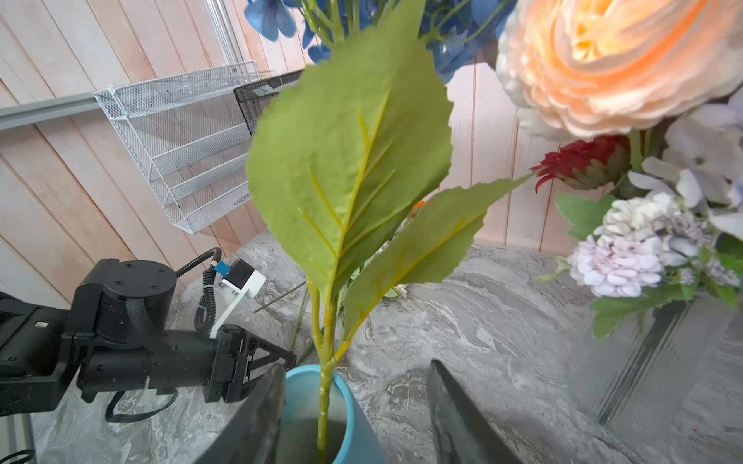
Prompt: A point one quarter of the way from the blue vase at (354, 447) toward the red bloom at (586, 165) lies on which side of the blue vase at (354, 447), right or left?
Response: Right

Prompt: If motion from the red bloom at (586, 165)'s position to the blue vase at (354, 447)'s position continued one more equal step, would it end up to the right or left of the blue vase at (354, 447)?
Response: Left

